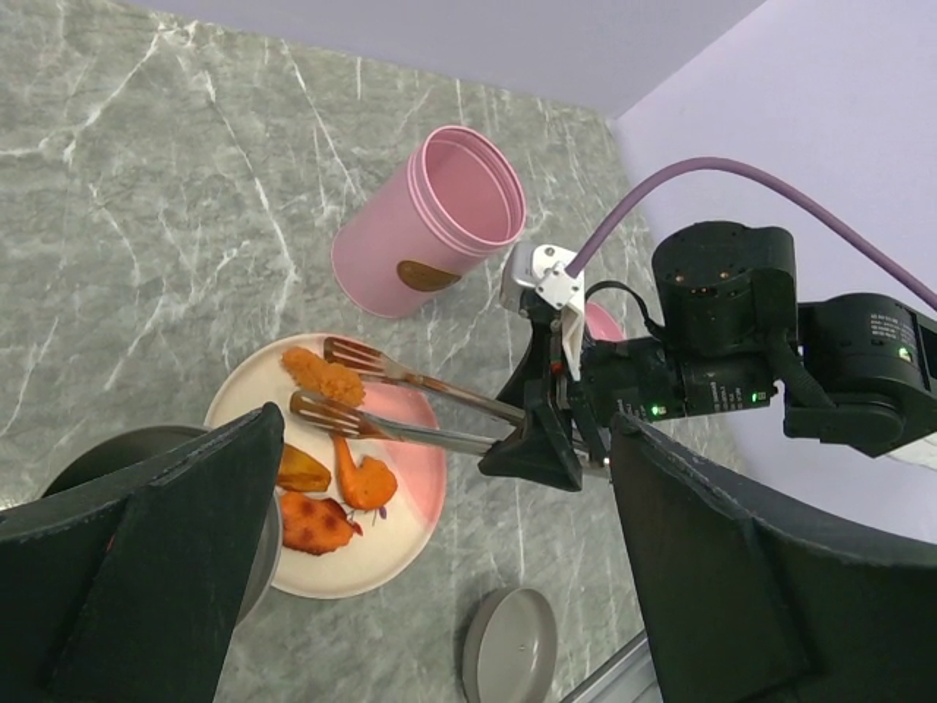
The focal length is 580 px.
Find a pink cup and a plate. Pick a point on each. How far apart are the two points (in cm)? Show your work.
Pink cup: pixel (466, 194), depth ≈ 51.8 cm
Plate: pixel (375, 555), depth ≈ 45.7 cm
Difference across the image ≈ 31.4 cm
Depth difference = 51.8 − 45.7 = 6.1 cm
Total distance = √(difference across the image² + depth difference²) = √(31.4² + 6.1²) = 32.0 cm
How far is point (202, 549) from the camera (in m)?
0.11
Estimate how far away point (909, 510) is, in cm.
77.1
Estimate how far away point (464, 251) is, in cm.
44.5
